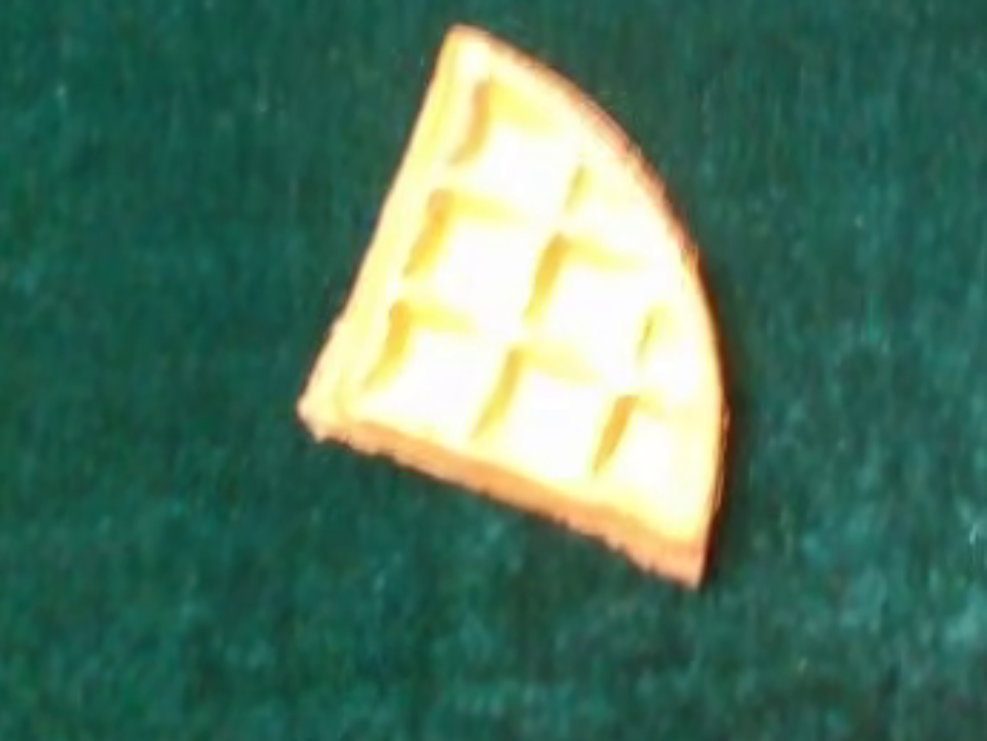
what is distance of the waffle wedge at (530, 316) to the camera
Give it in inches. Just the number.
13.2

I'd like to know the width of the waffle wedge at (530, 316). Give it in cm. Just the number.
7.3

